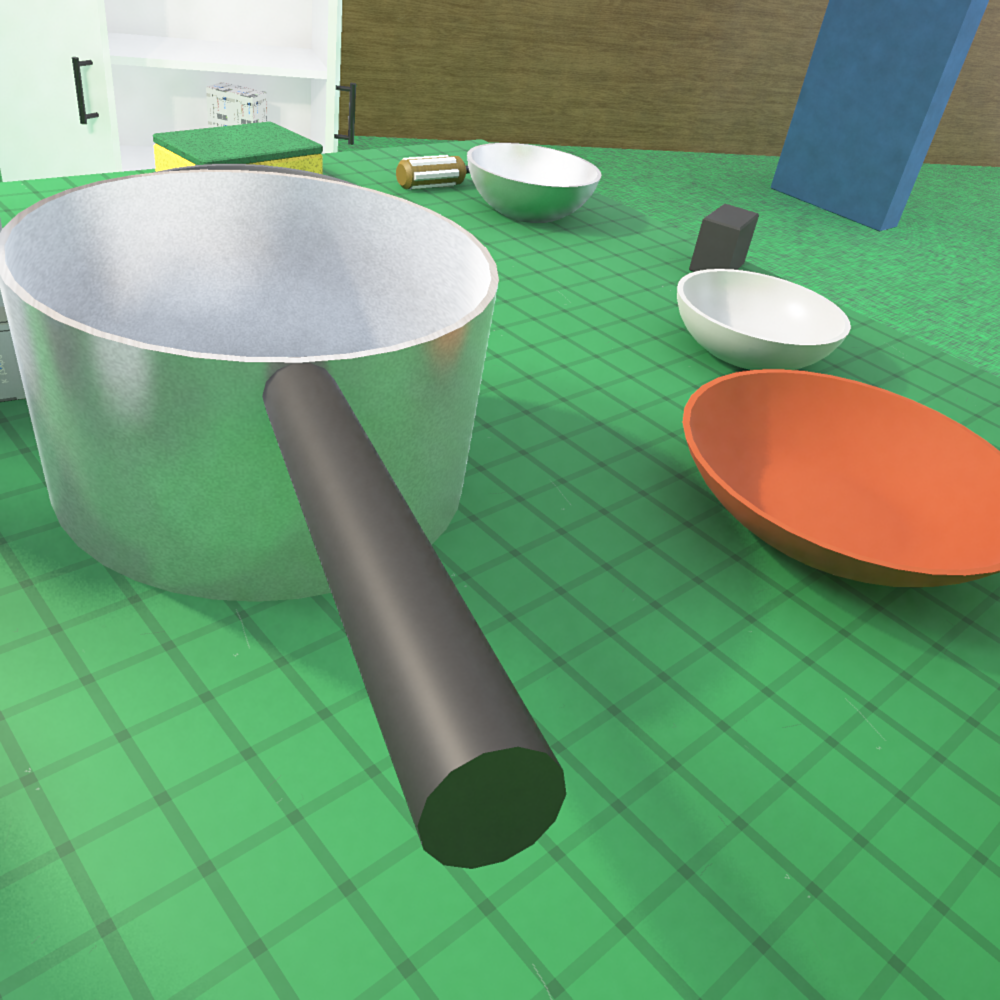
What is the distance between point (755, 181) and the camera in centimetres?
330.2

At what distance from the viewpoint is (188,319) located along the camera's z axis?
40.5cm

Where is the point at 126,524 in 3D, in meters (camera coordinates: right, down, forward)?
(-0.123, 0.008, 0.295)

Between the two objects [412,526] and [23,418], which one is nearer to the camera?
[412,526]

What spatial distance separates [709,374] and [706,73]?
10.805 feet

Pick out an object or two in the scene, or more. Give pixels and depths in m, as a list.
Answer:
- screwdriver (431, 172): 0.678 m

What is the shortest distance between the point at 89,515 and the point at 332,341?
0.160 m

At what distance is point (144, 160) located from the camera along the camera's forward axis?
187.1 centimetres

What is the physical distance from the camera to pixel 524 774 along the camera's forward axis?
0.123 m

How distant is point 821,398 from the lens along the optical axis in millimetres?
440

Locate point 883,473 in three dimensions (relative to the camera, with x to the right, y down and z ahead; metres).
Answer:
(0.183, -0.013, 0.425)

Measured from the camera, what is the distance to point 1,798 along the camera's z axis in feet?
0.783

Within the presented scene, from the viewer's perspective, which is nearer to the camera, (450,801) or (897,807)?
(450,801)

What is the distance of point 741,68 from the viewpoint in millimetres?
3380

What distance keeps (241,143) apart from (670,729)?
1.710 feet

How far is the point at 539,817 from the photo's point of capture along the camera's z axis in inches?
5.03

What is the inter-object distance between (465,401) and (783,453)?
0.610 feet

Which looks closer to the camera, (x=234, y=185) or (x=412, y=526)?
(x=412, y=526)
